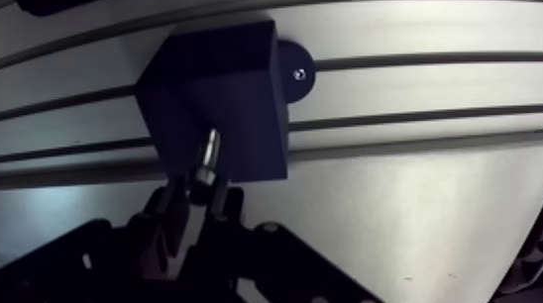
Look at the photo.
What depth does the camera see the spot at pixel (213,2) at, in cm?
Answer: 23.1
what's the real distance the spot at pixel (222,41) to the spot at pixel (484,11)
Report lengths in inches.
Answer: 7.0
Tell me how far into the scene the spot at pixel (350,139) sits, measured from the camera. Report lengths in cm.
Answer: 29.7
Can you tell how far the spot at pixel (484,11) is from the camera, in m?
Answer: 0.219
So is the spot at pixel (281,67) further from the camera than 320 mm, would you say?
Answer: No.
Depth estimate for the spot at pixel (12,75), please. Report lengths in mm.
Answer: 262
